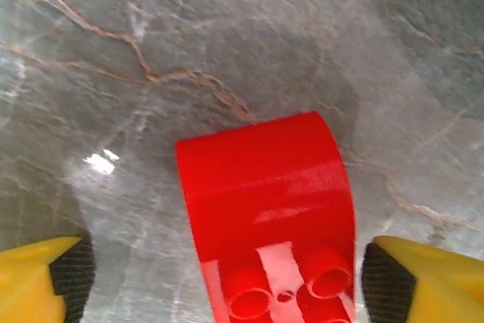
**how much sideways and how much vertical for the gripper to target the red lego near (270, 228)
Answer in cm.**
I'd say 0.8 centimetres to the right and 2.1 centimetres up.

